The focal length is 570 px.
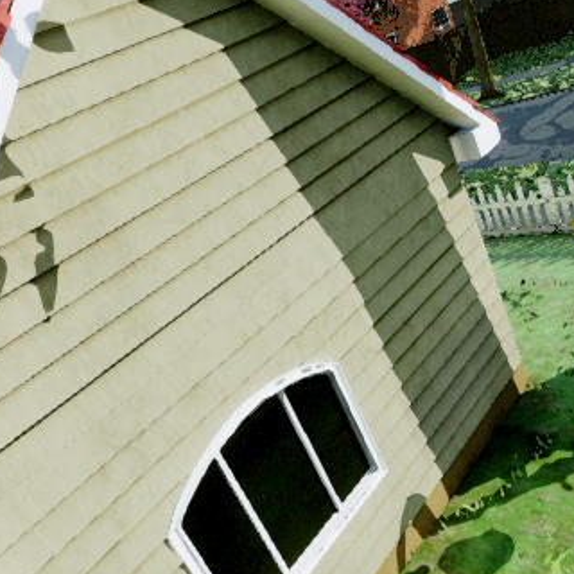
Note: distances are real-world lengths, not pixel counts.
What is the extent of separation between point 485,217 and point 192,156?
10101 mm

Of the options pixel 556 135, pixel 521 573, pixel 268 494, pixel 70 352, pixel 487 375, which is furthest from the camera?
pixel 556 135

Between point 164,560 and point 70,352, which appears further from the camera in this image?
point 164,560

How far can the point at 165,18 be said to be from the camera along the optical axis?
13.1 ft

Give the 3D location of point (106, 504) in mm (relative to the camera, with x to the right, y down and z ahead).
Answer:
(-1171, 1409, 3735)

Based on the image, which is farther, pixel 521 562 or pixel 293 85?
pixel 521 562

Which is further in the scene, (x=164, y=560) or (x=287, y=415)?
(x=287, y=415)

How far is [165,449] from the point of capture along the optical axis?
4014mm

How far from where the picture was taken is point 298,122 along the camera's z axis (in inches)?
191

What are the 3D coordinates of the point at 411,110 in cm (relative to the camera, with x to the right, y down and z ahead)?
(127, -181, 586)

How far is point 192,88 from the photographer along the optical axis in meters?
4.15

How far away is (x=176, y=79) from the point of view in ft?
13.4

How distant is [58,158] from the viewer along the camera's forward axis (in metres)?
3.52

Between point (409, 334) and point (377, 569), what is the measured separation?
2248 mm

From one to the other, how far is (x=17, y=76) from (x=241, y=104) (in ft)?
5.82

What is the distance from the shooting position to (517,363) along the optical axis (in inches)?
284

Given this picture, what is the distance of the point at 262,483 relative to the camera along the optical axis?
183 inches

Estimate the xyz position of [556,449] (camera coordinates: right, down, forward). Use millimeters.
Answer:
(2930, 1754, 6318)

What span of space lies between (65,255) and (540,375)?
620 cm

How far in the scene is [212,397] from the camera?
14.0 ft

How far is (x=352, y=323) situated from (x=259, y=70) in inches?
91.8

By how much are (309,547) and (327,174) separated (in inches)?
127

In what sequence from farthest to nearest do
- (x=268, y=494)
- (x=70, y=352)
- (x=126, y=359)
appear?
(x=268, y=494) > (x=126, y=359) > (x=70, y=352)
